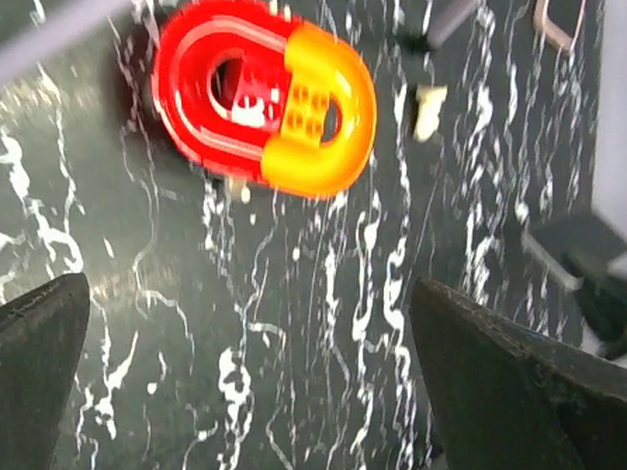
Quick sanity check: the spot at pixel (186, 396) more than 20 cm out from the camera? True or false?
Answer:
true
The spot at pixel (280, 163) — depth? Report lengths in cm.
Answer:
32.9 cm
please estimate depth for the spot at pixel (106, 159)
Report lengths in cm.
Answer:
29.4 cm
